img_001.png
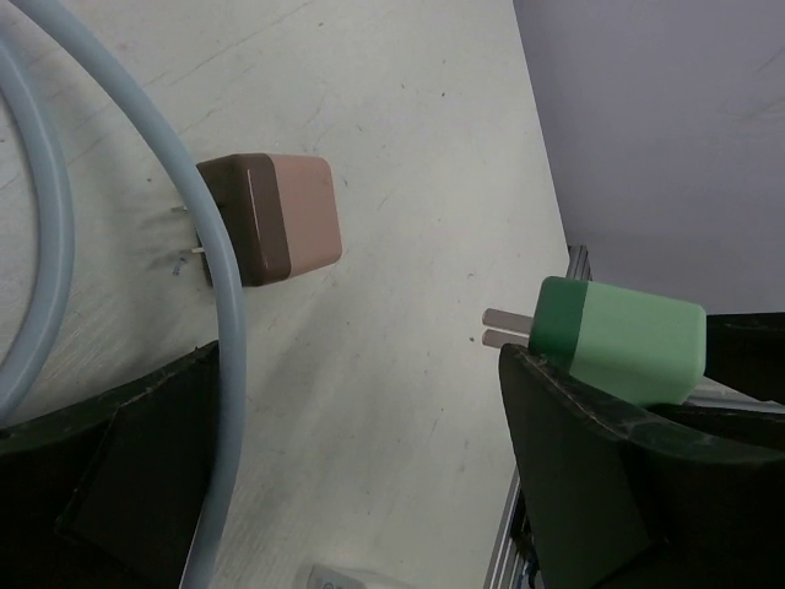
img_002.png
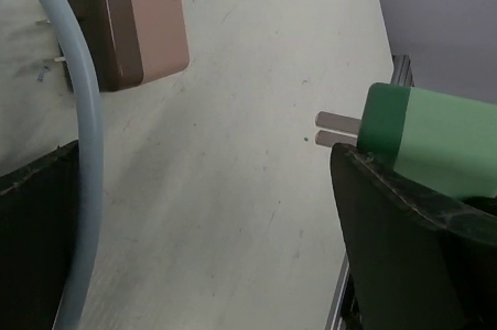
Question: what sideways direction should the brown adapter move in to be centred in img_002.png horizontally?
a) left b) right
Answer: b)

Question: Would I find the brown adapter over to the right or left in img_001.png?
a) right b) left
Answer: b)

